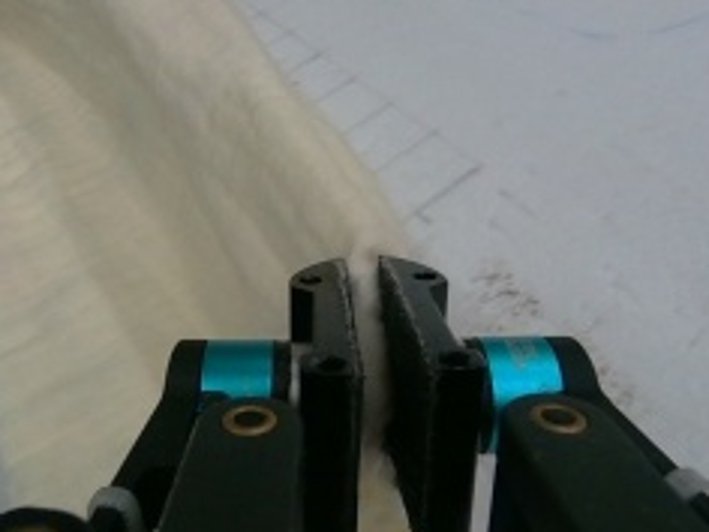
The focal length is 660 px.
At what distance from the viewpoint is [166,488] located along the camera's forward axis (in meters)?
0.07

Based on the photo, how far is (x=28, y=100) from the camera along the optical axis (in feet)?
0.79

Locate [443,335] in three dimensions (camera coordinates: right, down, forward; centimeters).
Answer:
(1.1, 0.9, 8.4)

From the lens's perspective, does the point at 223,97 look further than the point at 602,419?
Yes

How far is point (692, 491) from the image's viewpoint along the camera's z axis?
2.58 inches

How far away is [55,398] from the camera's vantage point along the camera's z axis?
0.522ft

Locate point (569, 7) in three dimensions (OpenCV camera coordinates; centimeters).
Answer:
(6.9, -8.4, 22.4)

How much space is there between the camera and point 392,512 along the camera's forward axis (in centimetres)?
11.1

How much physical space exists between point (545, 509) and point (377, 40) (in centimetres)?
19.5

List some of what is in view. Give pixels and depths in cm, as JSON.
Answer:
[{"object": "cloth", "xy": [94, 187], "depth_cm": 20.5}]

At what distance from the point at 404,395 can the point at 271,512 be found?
0.119 ft

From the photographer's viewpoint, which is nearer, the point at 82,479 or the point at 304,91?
the point at 82,479

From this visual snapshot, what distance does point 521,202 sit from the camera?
17.7cm

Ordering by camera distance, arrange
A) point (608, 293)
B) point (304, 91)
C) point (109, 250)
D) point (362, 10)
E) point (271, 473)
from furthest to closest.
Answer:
point (362, 10) > point (304, 91) > point (109, 250) > point (608, 293) > point (271, 473)

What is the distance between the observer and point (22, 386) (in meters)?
0.16

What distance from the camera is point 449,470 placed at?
79mm

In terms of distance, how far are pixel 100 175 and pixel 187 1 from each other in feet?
0.20

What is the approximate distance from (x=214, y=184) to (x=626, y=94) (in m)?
0.12
